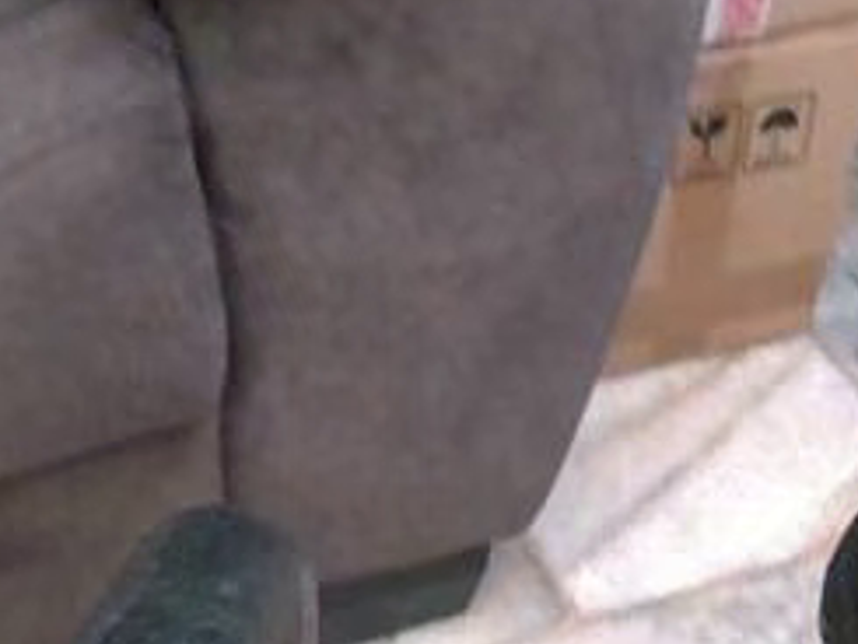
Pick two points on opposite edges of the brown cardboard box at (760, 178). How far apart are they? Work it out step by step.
Actual span ≈ 23.3 cm
Edge pixels: (707, 351), (805, 33)
Apparent span = √((805 - 707)² + (351 - 33)²) = 333 px
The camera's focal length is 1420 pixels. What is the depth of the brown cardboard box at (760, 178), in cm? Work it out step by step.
Depth = focal length · actual span / apparent span = 1420 · 23.3 / 333 = 99.4 cm
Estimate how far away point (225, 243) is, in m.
0.58
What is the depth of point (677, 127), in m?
0.64
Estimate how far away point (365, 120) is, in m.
0.56
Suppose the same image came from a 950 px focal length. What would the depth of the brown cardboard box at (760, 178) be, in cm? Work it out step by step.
Depth = focal length · actual span / apparent span = 950 · 23.3 / 333 = 66.5 cm
